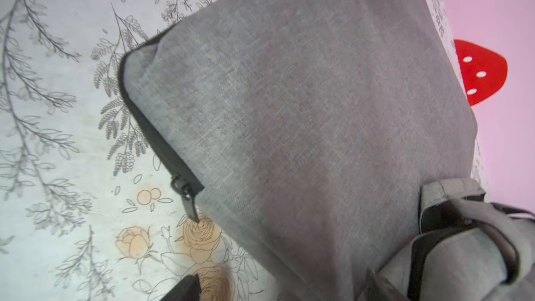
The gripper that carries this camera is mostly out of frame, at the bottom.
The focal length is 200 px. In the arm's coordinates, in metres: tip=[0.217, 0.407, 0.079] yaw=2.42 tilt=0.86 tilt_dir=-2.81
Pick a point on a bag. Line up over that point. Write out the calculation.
Bag: at (299, 108)
Where the gripper would land: (239, 267)
Gap right in the image ≈ 0.013 m
Gap up in the image ≈ 0.097 m
Image right, in the arm's axes = (cos(yaw), sin(yaw)) = (cos(2.42), sin(2.42)) = (-0.751, 0.661)
Image up, in the arm's axes = (-sin(yaw), cos(yaw)) = (-0.661, -0.751)
Move = gap right × image right + gap up × image up = 0.013 × (-0.751, 0.661) + 0.097 × (-0.661, -0.751) = (-0.074, -0.064) m
Target = tip + move = (0.217, 0.407) + (-0.074, -0.064) = (0.143, 0.343) m
Length of the move = √((-0.074)² + (-0.064)²) = 0.098 m
Lined up before moving (within 0.02 m)? 0.098 ≥ 0.02, so no
